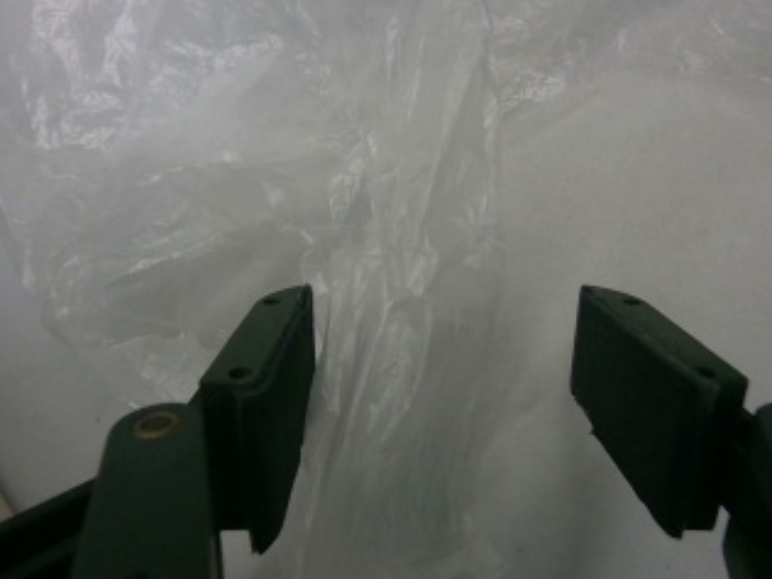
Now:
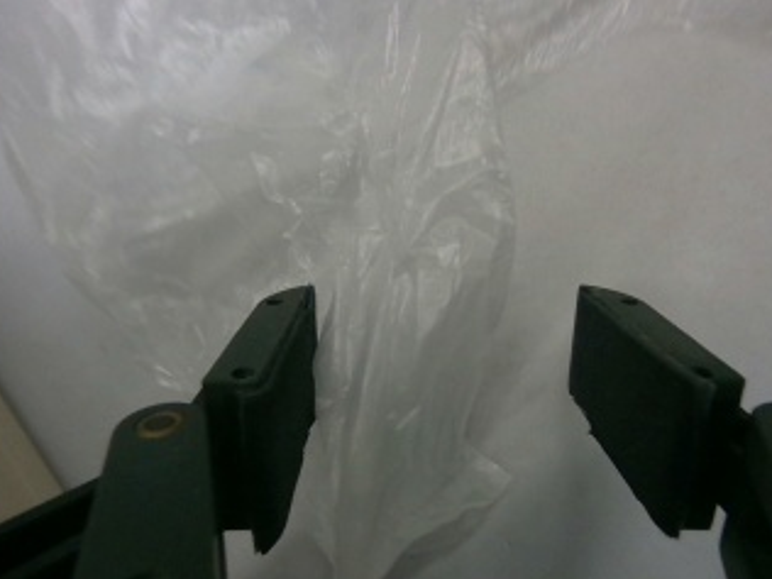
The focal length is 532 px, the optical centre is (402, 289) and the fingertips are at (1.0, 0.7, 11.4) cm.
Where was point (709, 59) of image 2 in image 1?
[705, 102]
